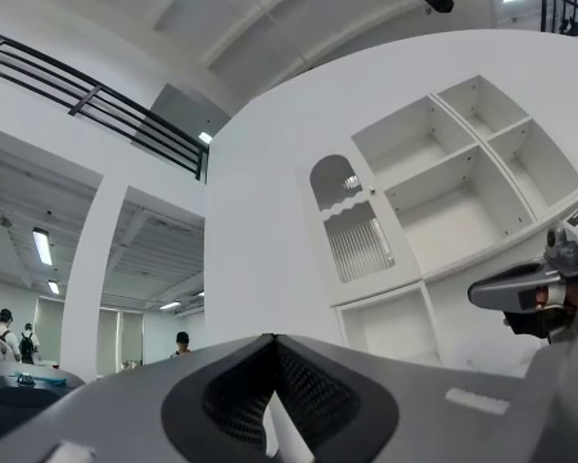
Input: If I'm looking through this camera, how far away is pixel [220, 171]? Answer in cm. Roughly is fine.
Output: 188
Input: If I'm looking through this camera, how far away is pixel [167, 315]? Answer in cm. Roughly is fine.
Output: 497
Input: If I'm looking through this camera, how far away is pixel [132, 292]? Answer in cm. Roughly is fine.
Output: 354
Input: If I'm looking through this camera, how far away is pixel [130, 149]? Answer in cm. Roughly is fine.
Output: 128
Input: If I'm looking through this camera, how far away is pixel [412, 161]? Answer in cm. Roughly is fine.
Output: 81
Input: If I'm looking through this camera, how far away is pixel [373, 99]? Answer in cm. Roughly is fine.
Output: 105
